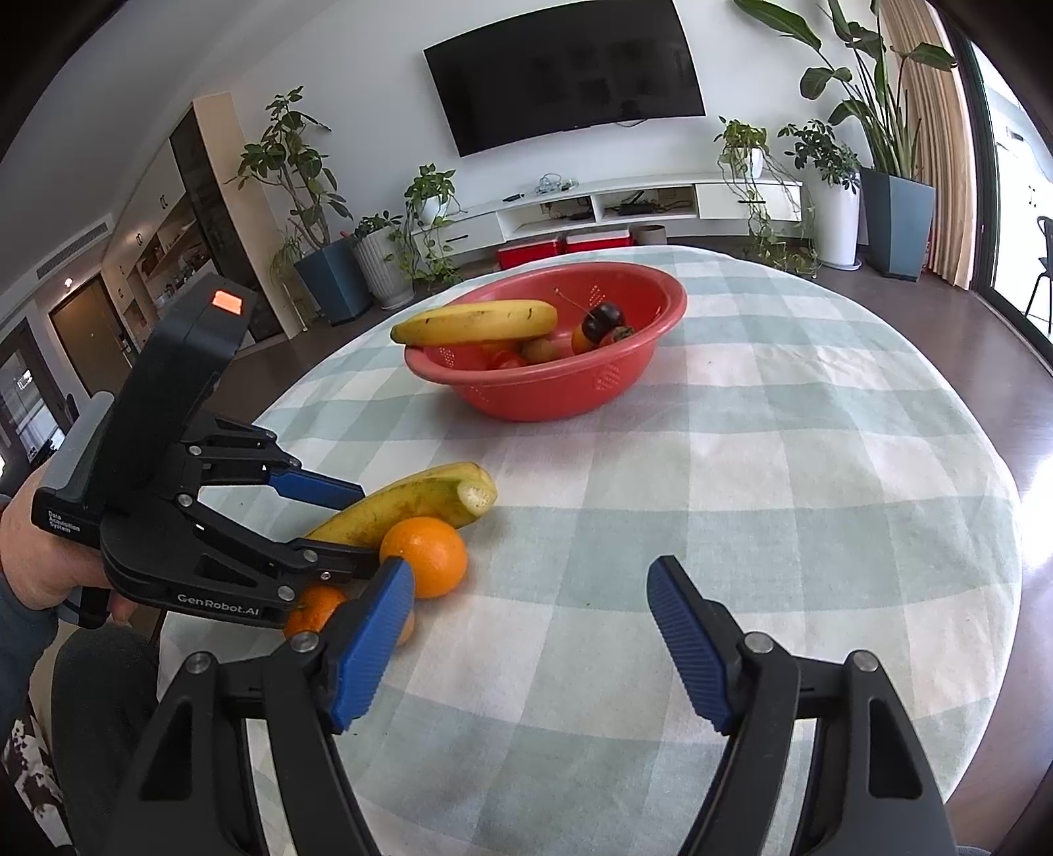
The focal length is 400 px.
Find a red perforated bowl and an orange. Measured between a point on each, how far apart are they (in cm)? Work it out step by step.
Red perforated bowl: pixel (565, 388), depth ≈ 21.0 cm
Orange: pixel (433, 548), depth ≈ 16.5 cm
Difference across the image ≈ 9.6 cm
Depth difference = 21.0 - 16.5 = 4.5 cm
Straight-line distance = √(difference across the image² + depth difference²) = √(9.6² + 4.5²) = 10.6 cm
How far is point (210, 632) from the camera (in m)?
0.184
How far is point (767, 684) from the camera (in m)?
0.058
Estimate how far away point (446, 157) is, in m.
1.774
